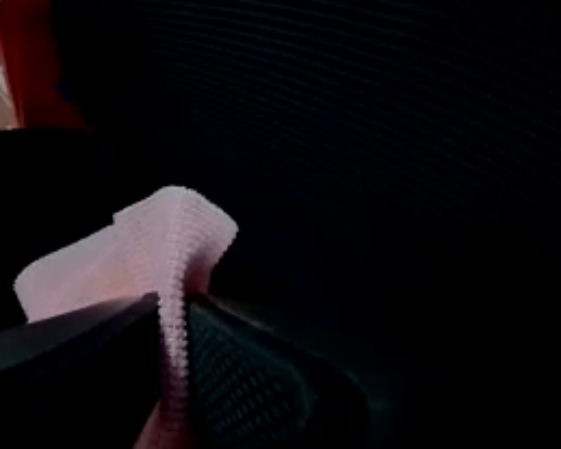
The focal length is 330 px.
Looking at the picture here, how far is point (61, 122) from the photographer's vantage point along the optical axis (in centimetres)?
35.2

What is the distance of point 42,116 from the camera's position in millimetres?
325

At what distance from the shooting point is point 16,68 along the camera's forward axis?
261 mm

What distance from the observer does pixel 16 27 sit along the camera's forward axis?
0.226 meters

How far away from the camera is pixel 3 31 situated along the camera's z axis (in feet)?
0.737
